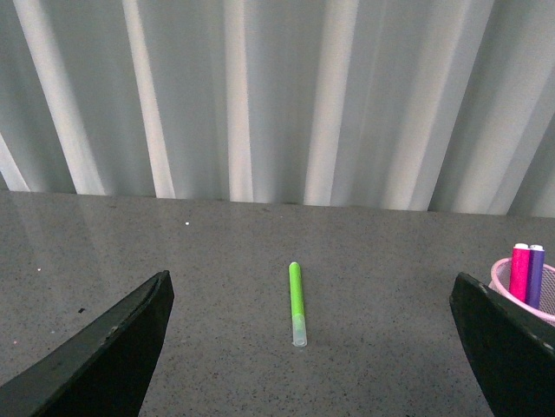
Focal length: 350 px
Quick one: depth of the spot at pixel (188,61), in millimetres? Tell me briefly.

From where the picture was taken, the spot at pixel (188,61) is about 571 millimetres away.

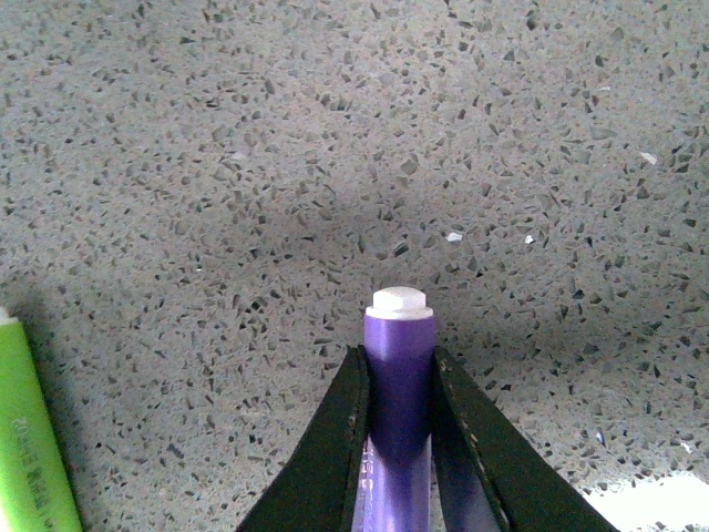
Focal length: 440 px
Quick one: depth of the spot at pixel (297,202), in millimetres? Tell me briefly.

From where the picture was taken, the spot at pixel (297,202) is about 111 millimetres away.

